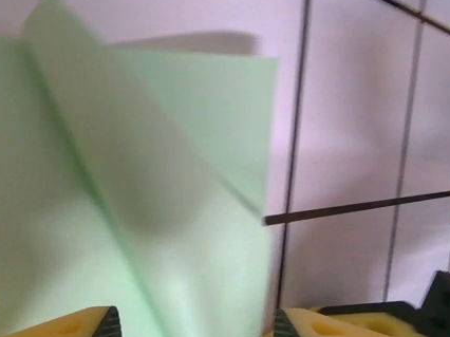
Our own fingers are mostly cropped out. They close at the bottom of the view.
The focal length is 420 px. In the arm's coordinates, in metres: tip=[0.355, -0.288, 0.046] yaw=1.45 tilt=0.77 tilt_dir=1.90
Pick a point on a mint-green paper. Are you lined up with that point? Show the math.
Mint-green paper: at (166, 245)
Going straight down, the gripper lands at: (112, 277)
Offset right in the image: about 0.019 m
Offset up in the image: about 0.005 m
Image right, in the arm's axes = (cos(yaw), sin(yaw)) = (cos(1.45), sin(1.45)) = (0.121, 0.993)
Image up, in the arm's axes = (-sin(yaw), cos(yaw)) = (-0.993, 0.121)
Move = offset right * image right + offset up * image up = 0.019 * (0.121, 0.993) + 0.005 * (-0.993, 0.121) = (-0.003, 0.019) m
New position = tip + move = (0.355, -0.288) + (-0.003, 0.019) = (0.352, -0.269) m
Distance to move = sqrt((-0.003)^2 + 0.019^2) = 0.019 m
Lined up (within 0.02 m)? 0.019 < 0.02, so yes
